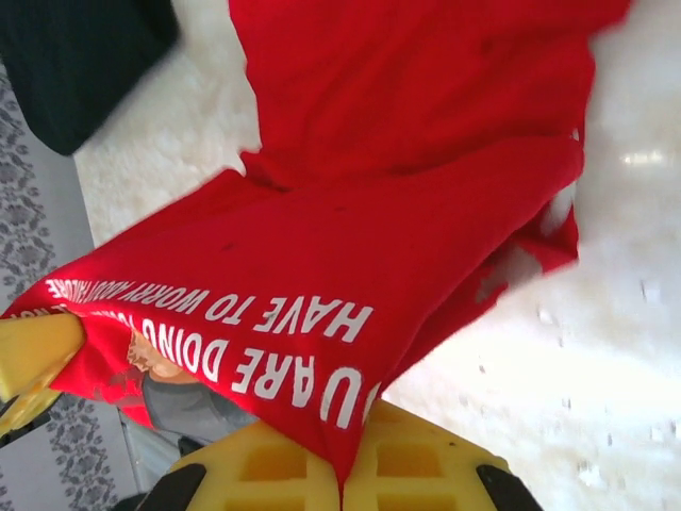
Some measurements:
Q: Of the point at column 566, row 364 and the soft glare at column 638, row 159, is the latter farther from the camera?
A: No
